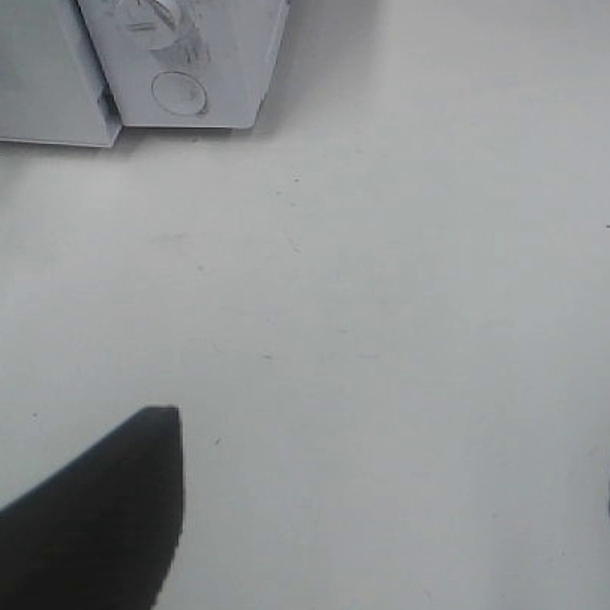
<question>Teleop here, how wide is the round button near [177, 90] so I can set the jaws?
(A) 0.4 in
(B) 0.2 in
(C) 1.4 in
(D) 0.8 in</question>
<answer>C</answer>
<question>Give the depth of the round button near [177, 90] relative to the camera.
(A) 9.1 in
(B) 19.7 in
(C) 29.0 in
(D) 13.4 in</question>
<answer>B</answer>
